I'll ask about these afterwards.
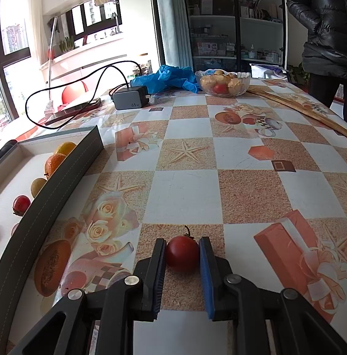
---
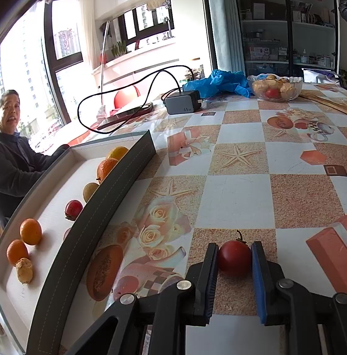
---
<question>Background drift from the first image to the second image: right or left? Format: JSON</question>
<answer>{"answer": "right"}</answer>
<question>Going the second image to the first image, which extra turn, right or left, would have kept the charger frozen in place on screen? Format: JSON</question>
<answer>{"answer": "left"}</answer>
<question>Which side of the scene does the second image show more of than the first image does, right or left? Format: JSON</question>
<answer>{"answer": "left"}</answer>
